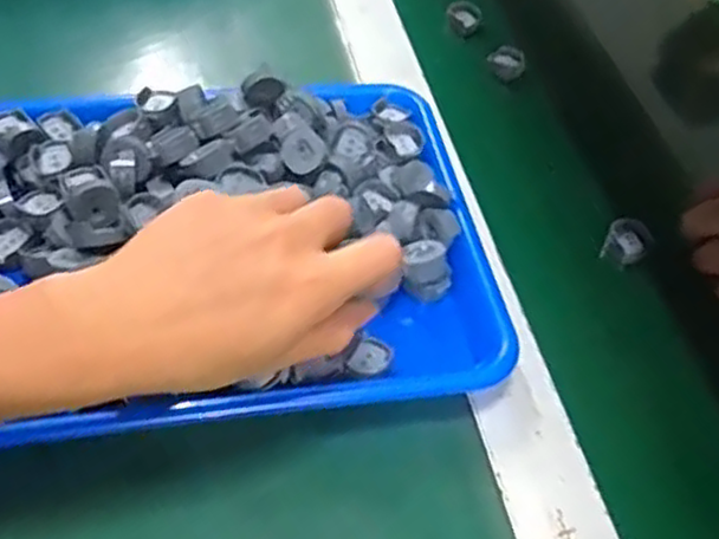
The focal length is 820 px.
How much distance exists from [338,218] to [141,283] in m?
0.098

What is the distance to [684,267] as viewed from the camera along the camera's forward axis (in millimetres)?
608

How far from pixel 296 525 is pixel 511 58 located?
0.426 meters

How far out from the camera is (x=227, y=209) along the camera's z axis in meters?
0.346

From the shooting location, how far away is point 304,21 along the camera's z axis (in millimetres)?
676

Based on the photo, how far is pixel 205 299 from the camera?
322mm

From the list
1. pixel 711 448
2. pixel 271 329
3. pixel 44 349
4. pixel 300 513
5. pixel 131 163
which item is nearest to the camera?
pixel 44 349

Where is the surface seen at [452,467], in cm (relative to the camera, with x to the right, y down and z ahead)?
(4.7, 10.0, 41.2)

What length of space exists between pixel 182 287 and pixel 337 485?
135 millimetres

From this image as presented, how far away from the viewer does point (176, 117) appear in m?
0.515

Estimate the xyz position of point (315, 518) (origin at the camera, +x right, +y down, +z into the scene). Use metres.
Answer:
(-0.021, 0.117, 0.385)

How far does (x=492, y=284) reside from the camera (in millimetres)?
475

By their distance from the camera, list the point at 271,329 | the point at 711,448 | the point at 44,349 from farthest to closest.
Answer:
the point at 711,448 > the point at 271,329 > the point at 44,349

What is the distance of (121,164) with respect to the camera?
46.1cm

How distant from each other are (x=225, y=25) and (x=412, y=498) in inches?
17.72

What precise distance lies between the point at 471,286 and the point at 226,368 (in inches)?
7.32

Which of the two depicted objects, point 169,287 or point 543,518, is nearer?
point 169,287

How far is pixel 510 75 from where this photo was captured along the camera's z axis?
65.6 centimetres

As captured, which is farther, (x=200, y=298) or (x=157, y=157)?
(x=157, y=157)

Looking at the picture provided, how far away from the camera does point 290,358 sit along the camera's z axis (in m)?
0.355

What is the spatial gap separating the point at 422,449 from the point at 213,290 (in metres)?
0.153

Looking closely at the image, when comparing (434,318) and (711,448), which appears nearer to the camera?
(434,318)

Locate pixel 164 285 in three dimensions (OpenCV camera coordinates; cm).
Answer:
(-7.6, 0.6, 32.0)
